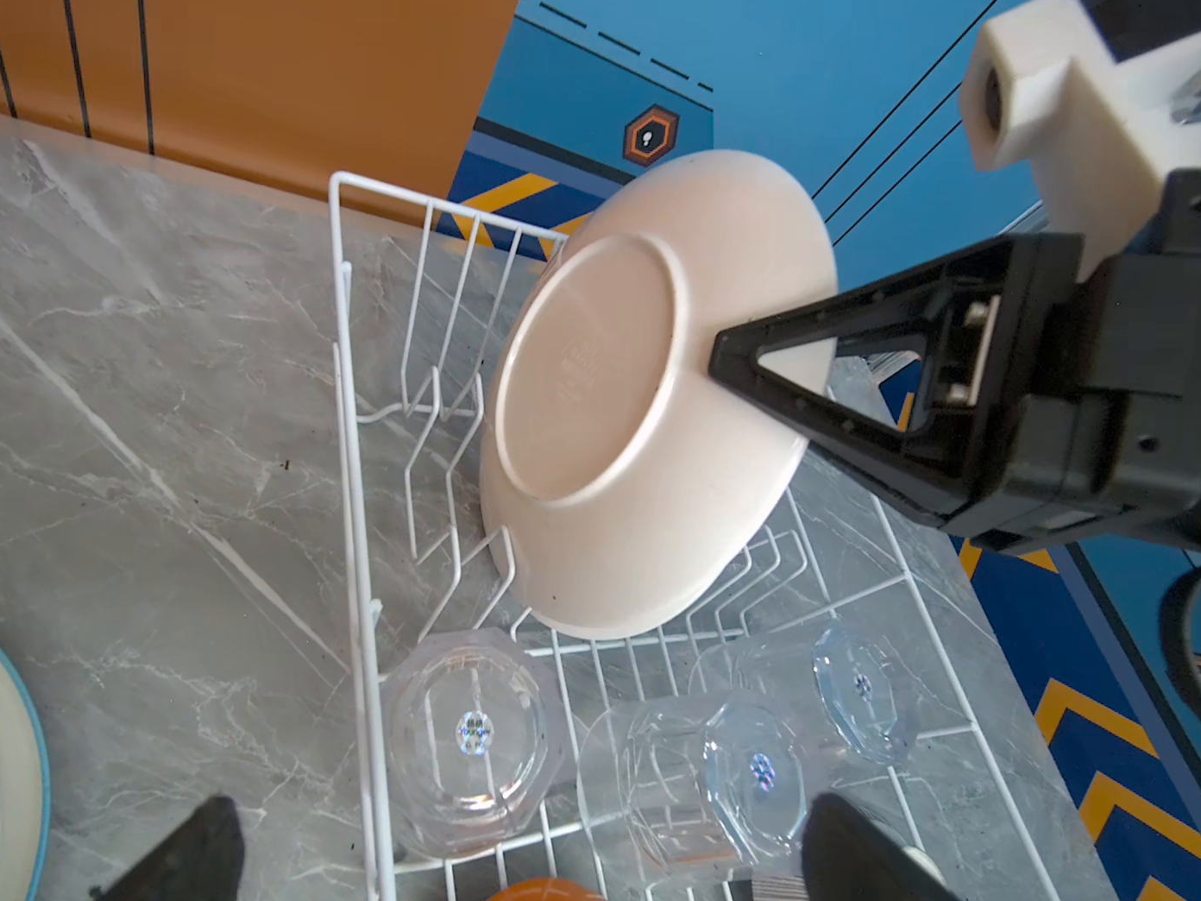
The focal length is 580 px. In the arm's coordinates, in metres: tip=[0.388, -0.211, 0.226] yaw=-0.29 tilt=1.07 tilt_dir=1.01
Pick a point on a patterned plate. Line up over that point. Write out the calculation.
Patterned plate: pixel (617, 394)
Going straight down, the gripper lands at: (373, 854)
Offset right in the image ≈ 0.070 m
Offset up in the image ≈ 0.154 m
Image right, in the arm's axes = (cos(yaw), sin(yaw)) = (cos(-0.29), sin(-0.29)) = (0.958, -0.286)
Image up, in the arm's axes = (-sin(yaw), cos(yaw)) = (0.286, 0.958)
Move = offset right × image right + offset up × image up = 0.070 × (0.958, -0.286) + 0.154 × (0.286, 0.958) = (0.111, 0.128) m
Target = tip + move = (0.388, -0.211) + (0.111, 0.128) = (0.499, -0.083) m
Length of the move = √(0.111² + 0.128²) = 0.169 m
Lined up already (within 0.02 m)? 0.169 ≥ 0.02, so no
